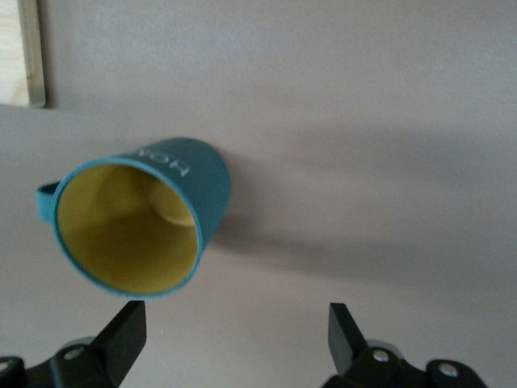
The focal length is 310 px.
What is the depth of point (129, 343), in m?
0.132
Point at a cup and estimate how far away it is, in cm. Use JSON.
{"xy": [133, 216], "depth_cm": 23.4}
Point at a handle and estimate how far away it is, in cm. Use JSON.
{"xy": [45, 191], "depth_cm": 18.7}
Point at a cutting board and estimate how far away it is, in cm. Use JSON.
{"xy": [22, 88], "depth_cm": 22.5}
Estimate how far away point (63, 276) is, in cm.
29.3
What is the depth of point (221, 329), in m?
0.292
